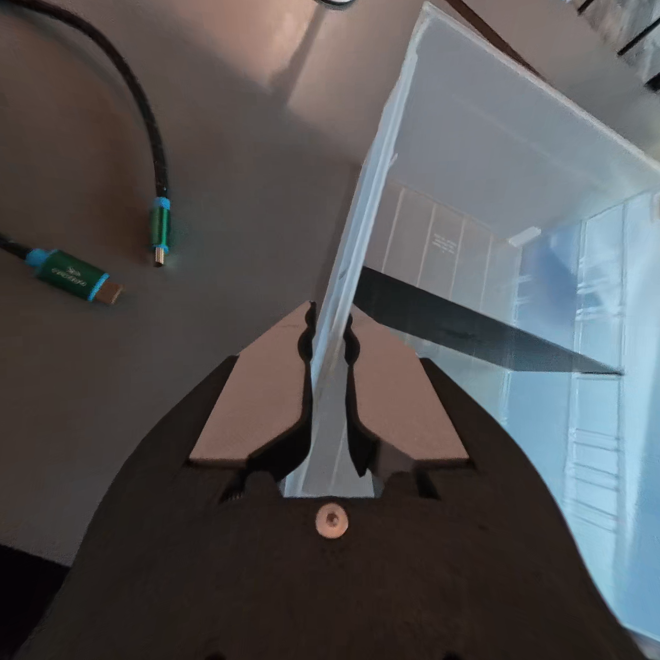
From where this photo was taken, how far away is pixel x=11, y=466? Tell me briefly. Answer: 5.9 inches from the camera.
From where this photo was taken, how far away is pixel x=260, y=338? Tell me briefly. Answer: 4.1 inches from the camera.
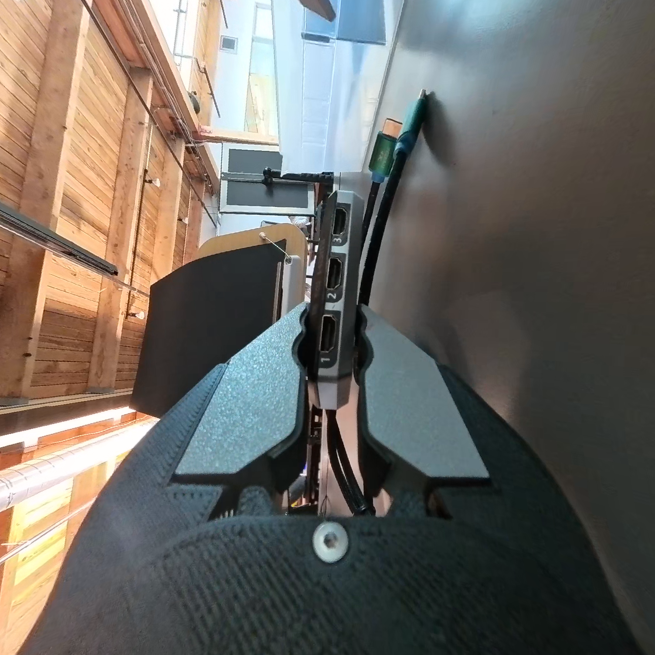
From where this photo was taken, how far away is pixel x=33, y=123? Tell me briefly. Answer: 116.5 inches from the camera.
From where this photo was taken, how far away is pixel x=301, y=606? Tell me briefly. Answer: 1.7 inches from the camera.
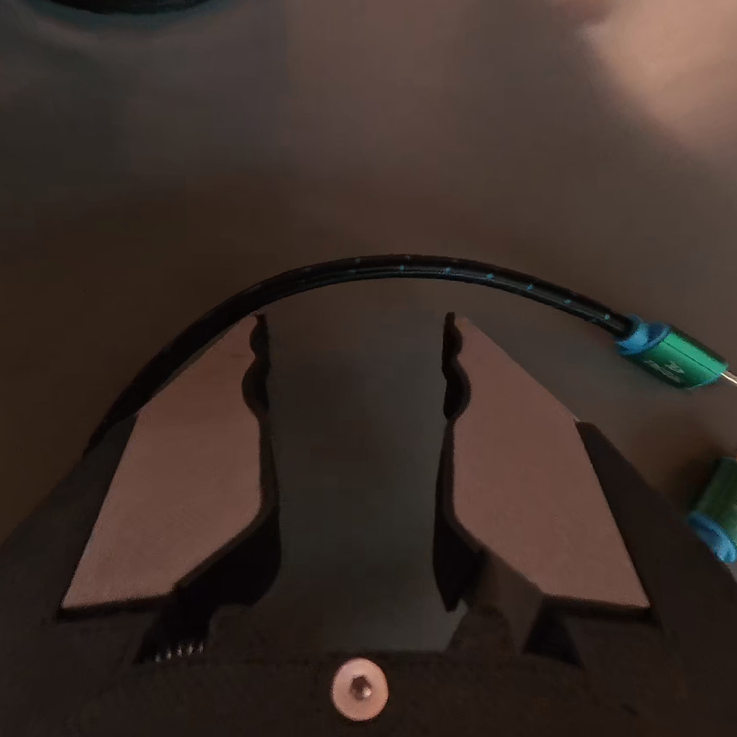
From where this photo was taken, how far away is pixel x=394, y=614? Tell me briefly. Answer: 5.5 inches from the camera.
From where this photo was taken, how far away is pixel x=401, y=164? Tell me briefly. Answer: 7.0 inches from the camera.
